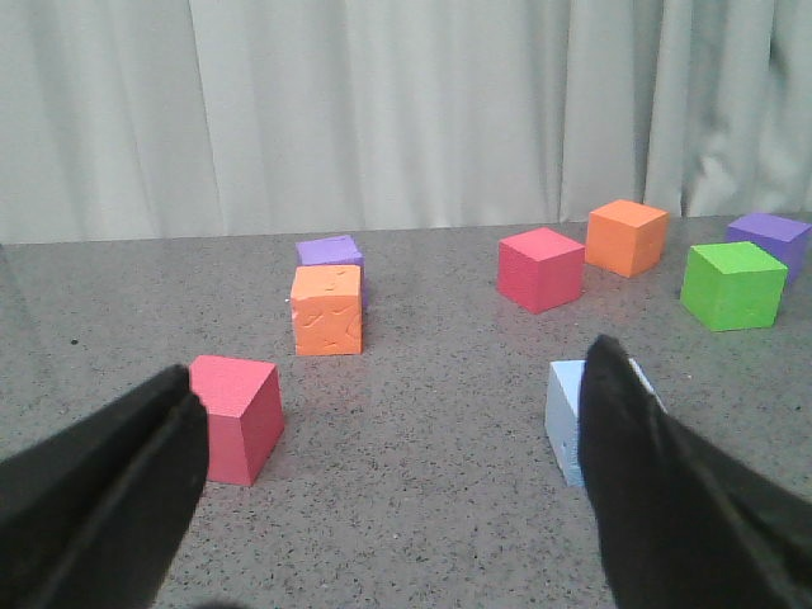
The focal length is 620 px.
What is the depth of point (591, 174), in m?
0.793
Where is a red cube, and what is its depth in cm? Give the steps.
Pixel: (539, 260)
Edge pixels: (499, 268), (581, 272)
Size in the image = √((581 − 499)² + (272 − 268)²) = 82 px
Real size ≈ 8.2 cm
Depth = focal length × real size ÷ size in the image = 620 × 8.2 ÷ 82 = 62.0 cm
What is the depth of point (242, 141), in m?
0.777
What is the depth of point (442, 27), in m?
0.728
